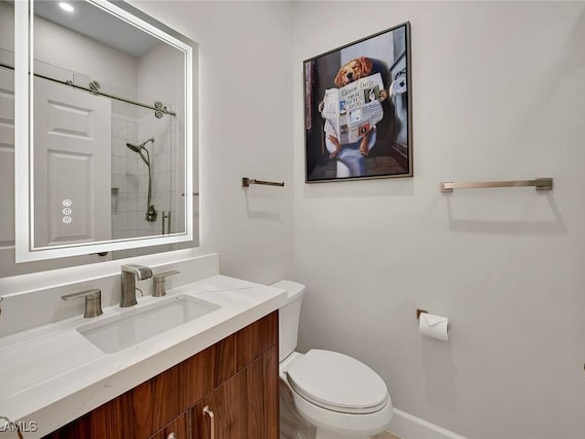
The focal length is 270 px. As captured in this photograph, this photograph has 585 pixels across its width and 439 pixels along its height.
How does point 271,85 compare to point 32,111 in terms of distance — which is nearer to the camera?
point 32,111

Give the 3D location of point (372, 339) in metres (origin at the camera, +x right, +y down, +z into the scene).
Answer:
(0.46, 0.69, 1.52)

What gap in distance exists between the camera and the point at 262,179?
5.10 ft

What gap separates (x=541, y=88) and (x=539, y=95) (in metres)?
0.02

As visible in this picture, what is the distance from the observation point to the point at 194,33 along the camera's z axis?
121cm

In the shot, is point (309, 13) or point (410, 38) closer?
point (410, 38)

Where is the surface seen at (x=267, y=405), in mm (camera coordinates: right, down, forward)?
(-86, 652, 931)

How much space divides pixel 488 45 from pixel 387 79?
0.44 m

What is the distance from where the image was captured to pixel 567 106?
103cm

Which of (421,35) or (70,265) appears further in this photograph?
(421,35)

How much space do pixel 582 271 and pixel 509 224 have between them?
29cm

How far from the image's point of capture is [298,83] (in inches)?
69.5

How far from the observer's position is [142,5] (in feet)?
3.40

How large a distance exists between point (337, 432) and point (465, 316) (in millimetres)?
774

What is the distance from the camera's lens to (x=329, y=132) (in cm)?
162

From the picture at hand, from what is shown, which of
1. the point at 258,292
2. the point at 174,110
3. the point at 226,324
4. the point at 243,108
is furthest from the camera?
the point at 243,108

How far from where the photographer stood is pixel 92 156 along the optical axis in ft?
3.04

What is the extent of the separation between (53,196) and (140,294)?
418 mm

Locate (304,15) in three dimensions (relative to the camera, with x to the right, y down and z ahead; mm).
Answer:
(81, -1310, 1710)

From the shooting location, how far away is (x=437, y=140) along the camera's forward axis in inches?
50.9

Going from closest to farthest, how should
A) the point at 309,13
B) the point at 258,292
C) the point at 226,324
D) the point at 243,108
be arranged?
1. the point at 226,324
2. the point at 258,292
3. the point at 243,108
4. the point at 309,13

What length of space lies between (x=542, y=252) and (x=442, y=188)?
0.46m

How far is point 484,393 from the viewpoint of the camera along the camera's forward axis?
1.22 metres
